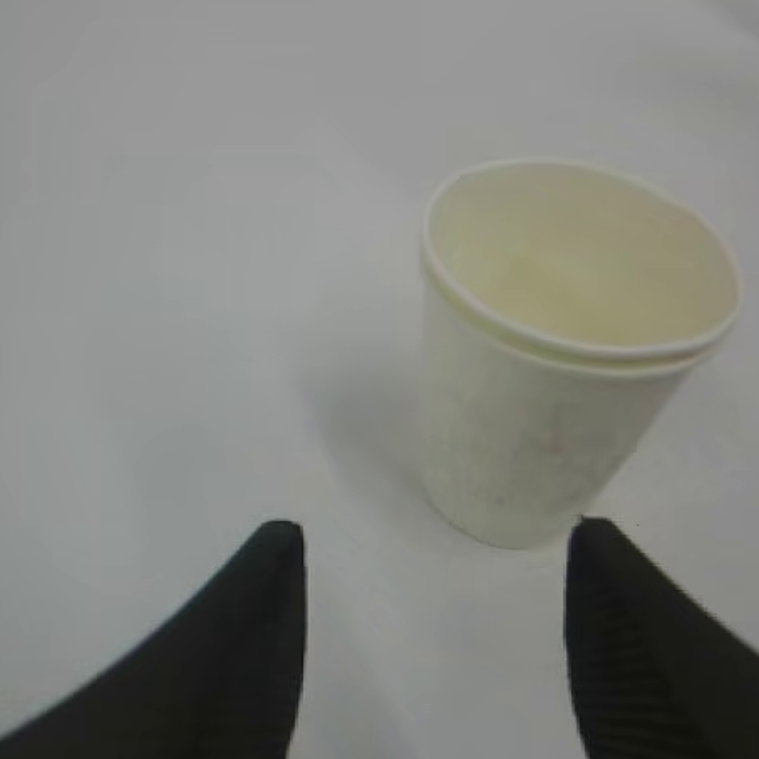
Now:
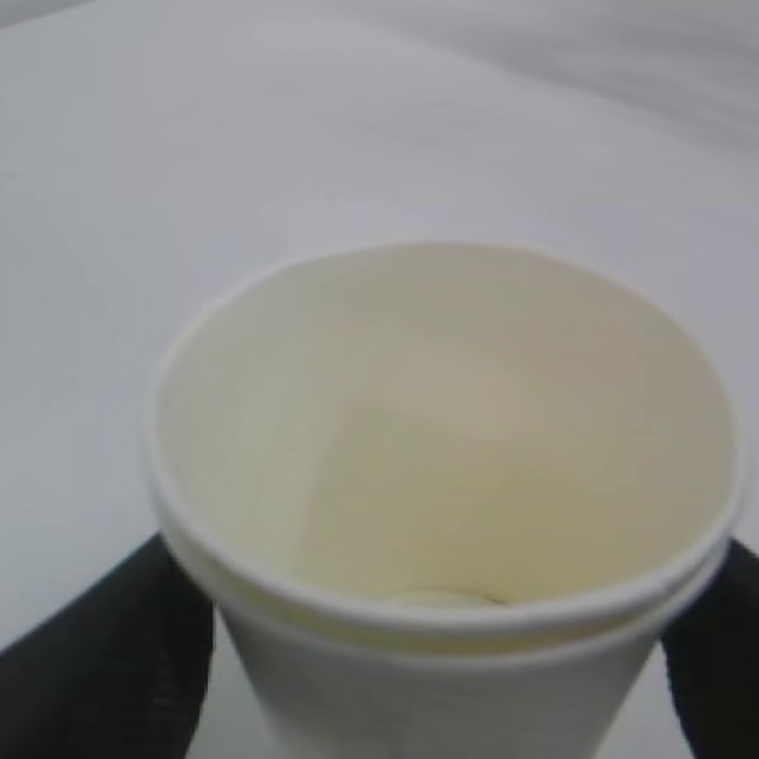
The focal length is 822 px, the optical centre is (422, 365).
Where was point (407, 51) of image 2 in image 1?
[723, 36]
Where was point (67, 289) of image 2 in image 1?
[435, 131]
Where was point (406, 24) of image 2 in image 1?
[730, 15]
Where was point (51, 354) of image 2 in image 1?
[419, 165]
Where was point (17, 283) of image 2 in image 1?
[405, 118]
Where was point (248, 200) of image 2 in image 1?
[565, 110]
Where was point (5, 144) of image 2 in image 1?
[411, 28]
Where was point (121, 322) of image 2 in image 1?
[464, 160]
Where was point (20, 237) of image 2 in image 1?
[412, 91]
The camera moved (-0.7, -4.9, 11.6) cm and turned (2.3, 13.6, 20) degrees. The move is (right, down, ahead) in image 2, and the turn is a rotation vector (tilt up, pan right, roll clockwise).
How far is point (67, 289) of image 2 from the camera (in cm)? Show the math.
In image 1: (435, 131)
Lens distortion: small
With the camera's turn undone = (435, 131) rotated by (-2.3, -13.6, -20) degrees = (163, 202)
Shift in x = 163 - 67 = 96 px
Pixels from centre = 163 - 422 = -259 px
Depth = (focal length * move right - pixels from centre * move ahead) / shift = (822 * (-0.7) - (-259) * 11.6) / 96 = (-575.4 - (-3004.4)) / 96 = 2429 / 96 = 25.3 cm
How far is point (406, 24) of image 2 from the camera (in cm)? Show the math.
In image 1: (730, 15)
Lens distortion: small
With the camera's turn undone = (730, 15) rotated by (-2.3, -13.6, -20) degrees = (400, 20)
Shift in x = 400 - 406 = -6 px, too small to triangulate
Depth: about 44.1 cm
